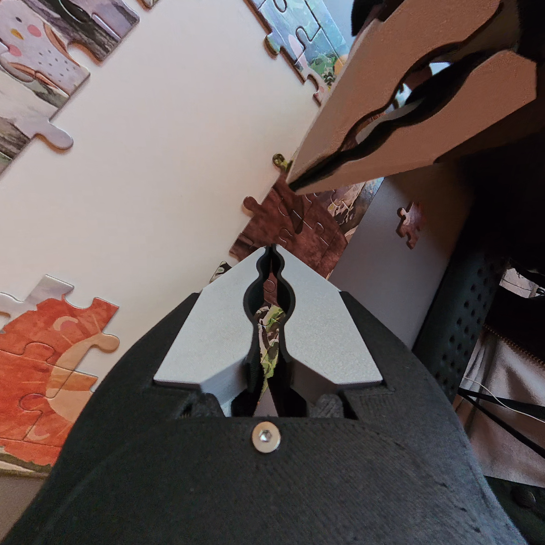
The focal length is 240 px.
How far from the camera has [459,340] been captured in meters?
0.27

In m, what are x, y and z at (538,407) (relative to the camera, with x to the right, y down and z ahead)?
(0.317, 0.161, 0.289)

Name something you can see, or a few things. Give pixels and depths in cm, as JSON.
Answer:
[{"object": "chick", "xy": [32, 43], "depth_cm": 9.2}, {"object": "white board", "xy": [172, 168], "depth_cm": 12.3}]

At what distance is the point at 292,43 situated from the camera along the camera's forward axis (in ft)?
0.47

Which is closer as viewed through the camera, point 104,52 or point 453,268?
point 104,52

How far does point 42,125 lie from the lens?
9.7 centimetres

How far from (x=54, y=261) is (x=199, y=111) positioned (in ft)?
0.33

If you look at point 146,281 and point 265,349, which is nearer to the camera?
point 146,281

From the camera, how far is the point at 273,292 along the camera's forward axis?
6.46 inches

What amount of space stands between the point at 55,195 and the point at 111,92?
0.169ft

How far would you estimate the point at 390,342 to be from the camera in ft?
0.25

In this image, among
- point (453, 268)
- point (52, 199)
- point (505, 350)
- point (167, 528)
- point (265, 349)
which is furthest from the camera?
point (505, 350)

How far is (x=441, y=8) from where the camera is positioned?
0.265 feet

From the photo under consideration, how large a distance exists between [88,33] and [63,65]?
0.059 feet

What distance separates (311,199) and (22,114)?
0.15 metres

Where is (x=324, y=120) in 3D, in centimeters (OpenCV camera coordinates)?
(2.2, -6.5, 10.1)

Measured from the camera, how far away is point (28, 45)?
0.09 metres

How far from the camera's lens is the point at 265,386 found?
6.77 inches
